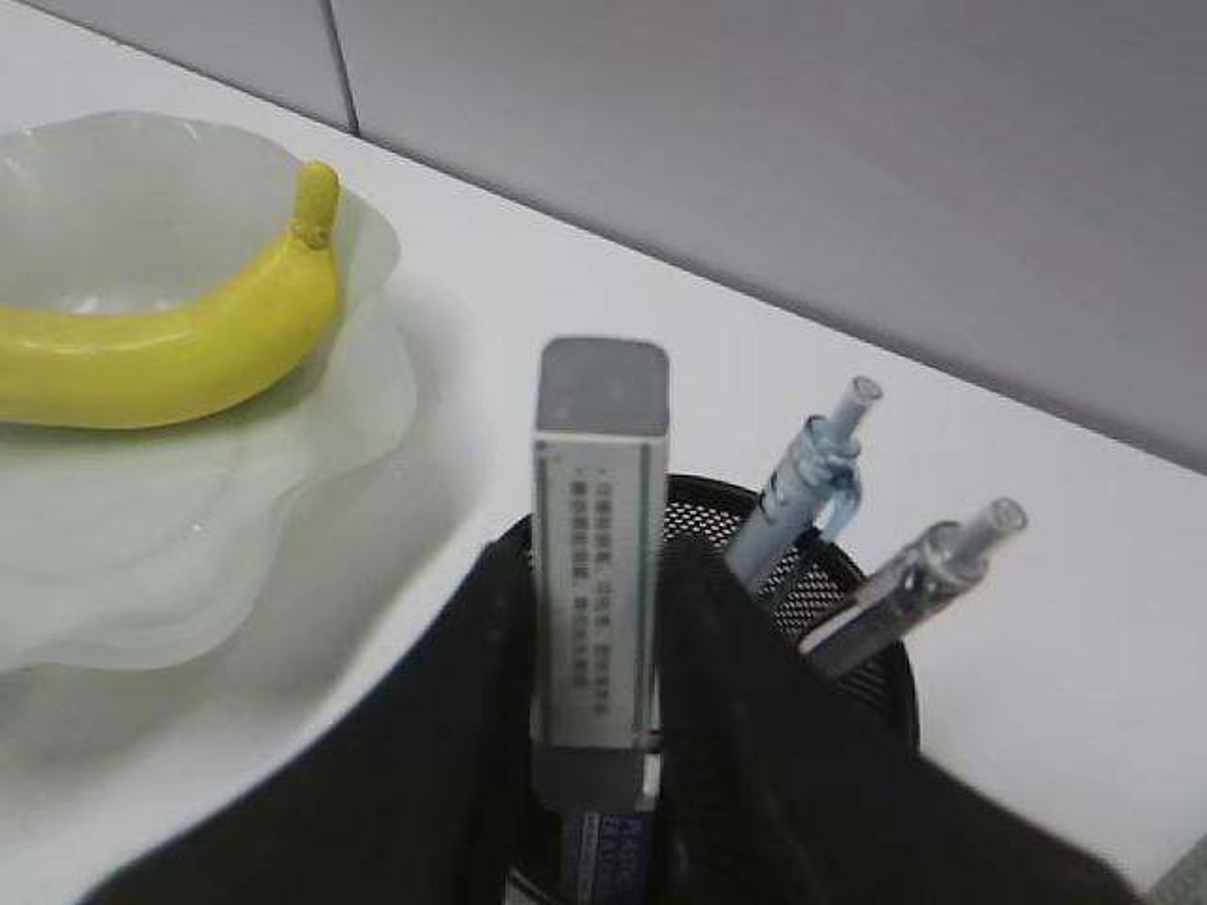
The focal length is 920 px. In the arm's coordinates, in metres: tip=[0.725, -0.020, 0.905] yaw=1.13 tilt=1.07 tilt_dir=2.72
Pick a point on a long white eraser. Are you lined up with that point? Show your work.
Long white eraser: pixel (598, 455)
Spot straight below the gripper: (599, 611)
Gap right in the picture ≈ 0.002 m
Gap up in the picture ≈ 0.008 m
Picture right, in the arm's axes = (cos(yaw), sin(yaw)) = (cos(1.13), sin(1.13)) = (0.427, 0.904)
Picture up, in the arm's axes = (-sin(yaw), cos(yaw)) = (-0.904, 0.427)
Move = gap right · picture right + gap up · picture up = 0.002 · (0.427, 0.904) + 0.008 · (-0.904, 0.427) = (-0.006, 0.005) m
Goal = tip + move = (0.725, -0.020) + (-0.006, 0.005) = (0.719, -0.015) m
Distance to move = √((-0.006)² + 0.005²) = 0.008 m
Lined up (within 0.02 m)? 0.008 < 0.02, so yes
